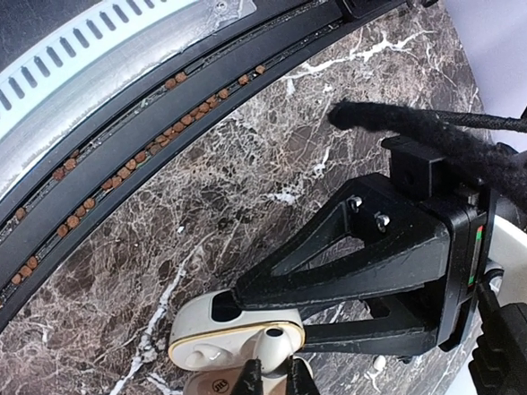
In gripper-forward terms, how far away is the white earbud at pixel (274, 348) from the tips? 1.0 centimetres
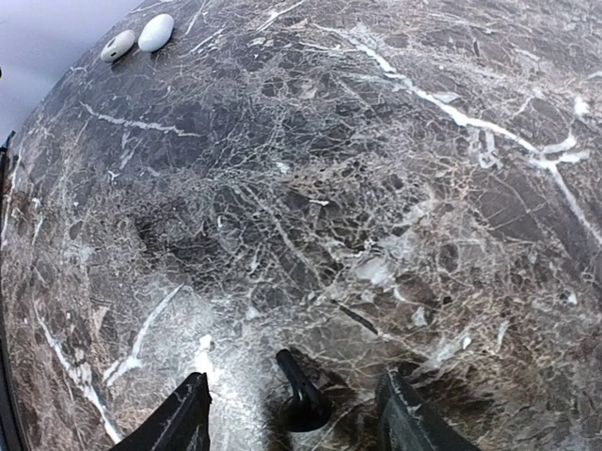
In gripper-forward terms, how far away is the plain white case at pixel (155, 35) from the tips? 28.4 centimetres
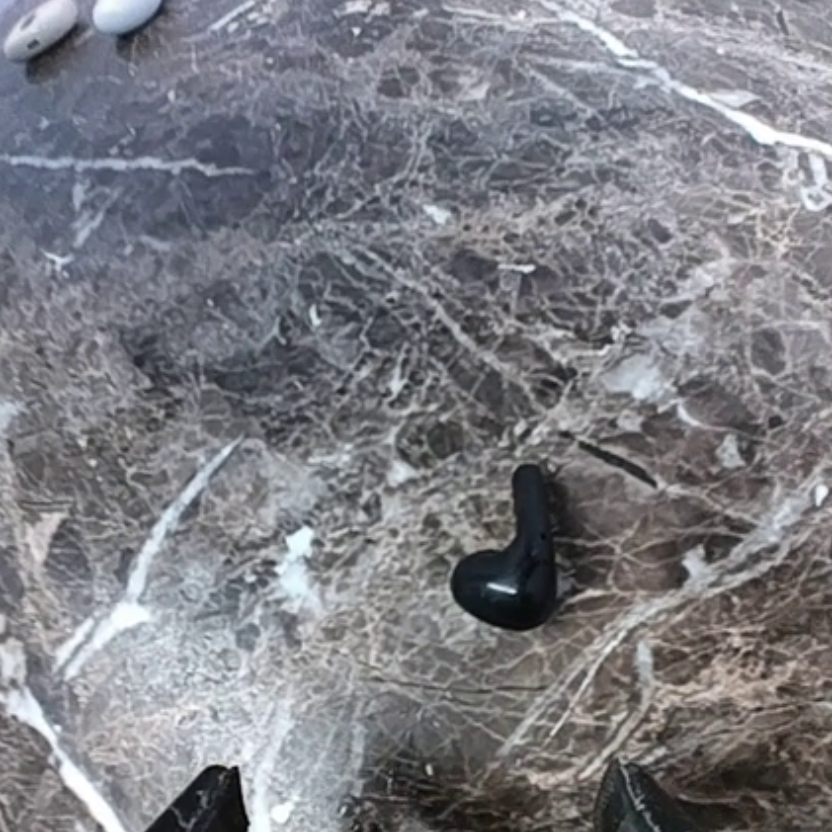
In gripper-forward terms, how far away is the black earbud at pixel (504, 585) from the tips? 2.7 centimetres
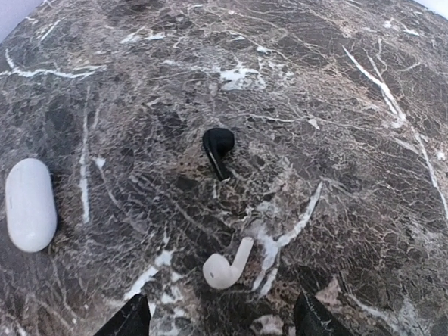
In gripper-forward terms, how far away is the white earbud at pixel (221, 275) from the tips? 3.1 centimetres
